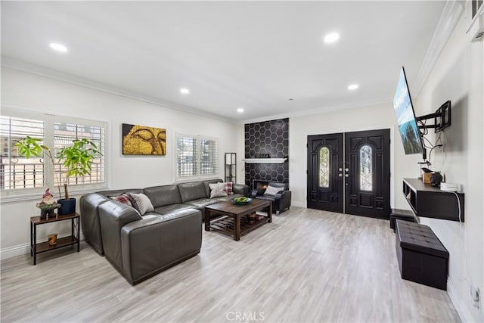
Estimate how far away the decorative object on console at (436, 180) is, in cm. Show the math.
Opposite edges: (436, 171), (436, 187)
Physical span ≈ 16.6 cm
Span in pixels = 187 − 171 = 16 px
Focal length ≈ 200 px
Distance = focal length × physical span ÷ span in pixels = 200 × 16.6 ÷ 16 = 207.5 cm
